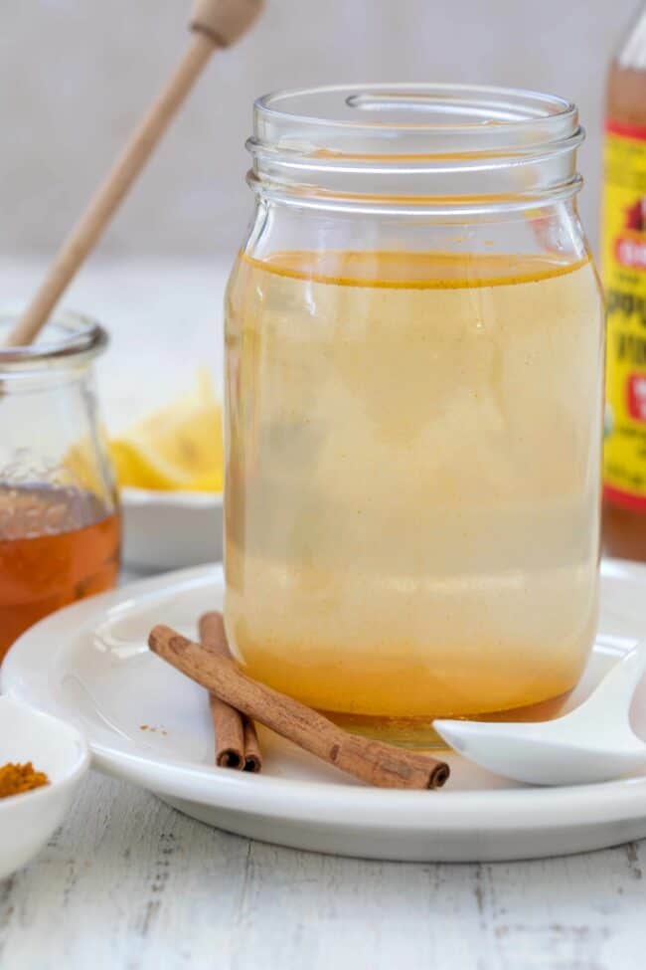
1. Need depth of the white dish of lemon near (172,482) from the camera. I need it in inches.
It's 26.0 in away.
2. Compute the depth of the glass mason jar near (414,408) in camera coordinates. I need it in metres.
The depth is 0.482 m.
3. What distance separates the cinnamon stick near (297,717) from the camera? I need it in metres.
Depth: 0.487 m.
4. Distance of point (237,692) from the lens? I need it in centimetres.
50.0 cm.
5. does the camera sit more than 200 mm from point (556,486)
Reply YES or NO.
YES.
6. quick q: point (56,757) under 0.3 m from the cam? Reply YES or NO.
NO.
